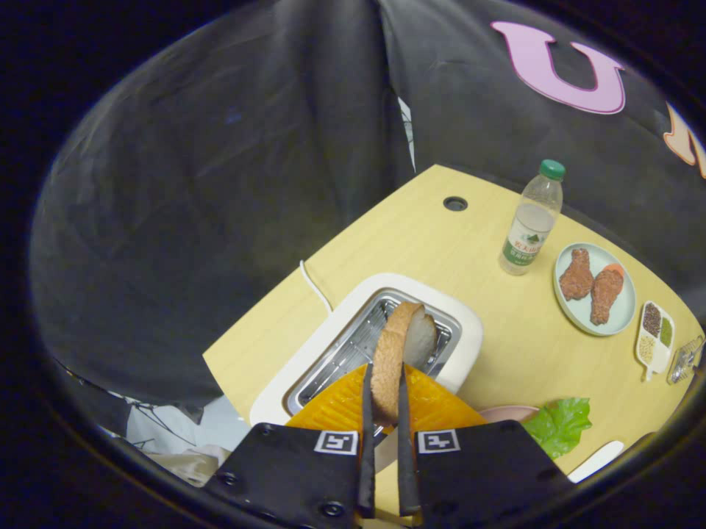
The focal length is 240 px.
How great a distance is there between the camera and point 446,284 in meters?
0.366

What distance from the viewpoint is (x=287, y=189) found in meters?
0.585

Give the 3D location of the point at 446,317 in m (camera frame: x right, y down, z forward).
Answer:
(0.071, 0.047, 0.172)

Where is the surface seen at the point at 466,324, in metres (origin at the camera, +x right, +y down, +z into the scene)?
(0.084, 0.052, 0.161)

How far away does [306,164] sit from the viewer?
0.572 m

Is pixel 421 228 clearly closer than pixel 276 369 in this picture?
No

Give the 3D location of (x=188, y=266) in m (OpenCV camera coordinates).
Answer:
(-0.435, 0.000, 0.526)

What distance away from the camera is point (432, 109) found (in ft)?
1.679

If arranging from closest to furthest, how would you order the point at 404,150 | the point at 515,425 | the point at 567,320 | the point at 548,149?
the point at 515,425 < the point at 567,320 < the point at 548,149 < the point at 404,150

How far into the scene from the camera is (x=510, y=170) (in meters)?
0.492

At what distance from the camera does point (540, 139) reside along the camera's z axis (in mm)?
357

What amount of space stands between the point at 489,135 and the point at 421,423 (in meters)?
0.679

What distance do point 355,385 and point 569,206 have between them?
0.673m

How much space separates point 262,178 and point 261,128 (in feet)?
0.475

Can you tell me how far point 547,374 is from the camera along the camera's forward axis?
0.731 ft

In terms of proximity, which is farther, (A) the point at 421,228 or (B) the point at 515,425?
(A) the point at 421,228

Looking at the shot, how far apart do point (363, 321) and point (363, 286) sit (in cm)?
3.5

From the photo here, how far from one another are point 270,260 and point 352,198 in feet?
1.081

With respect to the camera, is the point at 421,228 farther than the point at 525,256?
Yes

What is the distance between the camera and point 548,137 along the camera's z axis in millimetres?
334

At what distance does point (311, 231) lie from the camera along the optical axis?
0.709m

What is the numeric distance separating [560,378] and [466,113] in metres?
0.693

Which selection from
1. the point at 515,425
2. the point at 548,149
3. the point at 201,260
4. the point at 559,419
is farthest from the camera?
the point at 201,260
